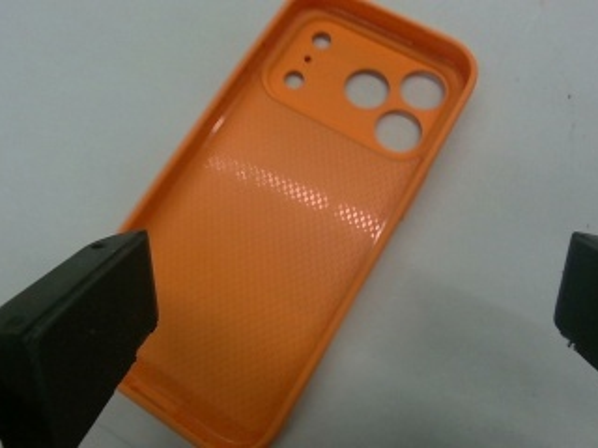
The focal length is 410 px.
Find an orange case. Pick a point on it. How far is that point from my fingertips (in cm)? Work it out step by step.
Where the fingertips would meet: at (349, 247), depth ≈ 11.2 cm
Orange case: at (270, 211), depth ≈ 14.0 cm
Forward = object depth − fingertip depth = 14.0 − 11.2 = 2.8 cm
Right of the fingertips ≈ -2.5 cm
Down from the fingertips ≈ -1.1 cm
Distance = √(forward² + right² + down²) = √(2.8² + (-2.5)² + (-1.1)²) = 3.9 cm
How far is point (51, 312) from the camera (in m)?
0.059
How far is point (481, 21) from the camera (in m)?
0.162
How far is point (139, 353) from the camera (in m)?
0.129
